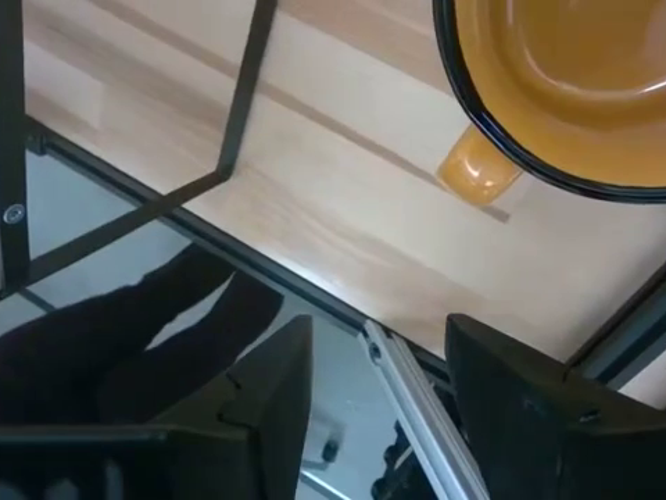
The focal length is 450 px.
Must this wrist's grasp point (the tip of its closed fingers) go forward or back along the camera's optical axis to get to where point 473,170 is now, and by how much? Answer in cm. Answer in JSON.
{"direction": "forward", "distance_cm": 4.8}

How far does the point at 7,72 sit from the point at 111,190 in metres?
0.214

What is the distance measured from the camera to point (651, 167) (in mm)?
128

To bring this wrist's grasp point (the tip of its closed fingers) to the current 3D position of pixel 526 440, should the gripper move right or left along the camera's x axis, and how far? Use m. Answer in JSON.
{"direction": "right", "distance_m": 0.019}

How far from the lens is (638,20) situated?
17.7 centimetres

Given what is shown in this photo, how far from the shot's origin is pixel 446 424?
239 millimetres

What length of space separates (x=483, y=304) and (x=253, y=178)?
15.6 cm

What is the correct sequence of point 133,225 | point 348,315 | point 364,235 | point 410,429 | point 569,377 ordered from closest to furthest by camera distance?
point 569,377, point 133,225, point 410,429, point 364,235, point 348,315

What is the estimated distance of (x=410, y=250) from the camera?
260 mm

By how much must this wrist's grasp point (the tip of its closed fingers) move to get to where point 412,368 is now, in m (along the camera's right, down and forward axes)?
(0.037, 0.053, 0.162)

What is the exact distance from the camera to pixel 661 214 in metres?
0.204

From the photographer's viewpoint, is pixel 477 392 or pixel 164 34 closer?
pixel 477 392

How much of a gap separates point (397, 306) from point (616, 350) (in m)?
0.118

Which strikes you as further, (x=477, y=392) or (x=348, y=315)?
(x=348, y=315)

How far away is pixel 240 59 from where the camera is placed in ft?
0.809

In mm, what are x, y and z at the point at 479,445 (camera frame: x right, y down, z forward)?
(29, 38, 88)

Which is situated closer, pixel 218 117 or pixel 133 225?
pixel 133 225

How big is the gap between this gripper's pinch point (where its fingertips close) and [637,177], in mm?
86

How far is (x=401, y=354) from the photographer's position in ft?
0.913

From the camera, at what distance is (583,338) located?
24.4 cm

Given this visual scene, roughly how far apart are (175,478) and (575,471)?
5.0 cm

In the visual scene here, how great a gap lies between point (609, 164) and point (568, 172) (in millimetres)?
17

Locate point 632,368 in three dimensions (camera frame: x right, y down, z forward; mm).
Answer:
(150, 60, 223)

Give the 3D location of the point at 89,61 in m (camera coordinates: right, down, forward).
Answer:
(-0.154, -0.119, 0.284)

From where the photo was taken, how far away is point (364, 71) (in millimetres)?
226

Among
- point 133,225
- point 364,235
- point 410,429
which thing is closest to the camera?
point 133,225

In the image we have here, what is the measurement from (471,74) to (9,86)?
0.425 ft
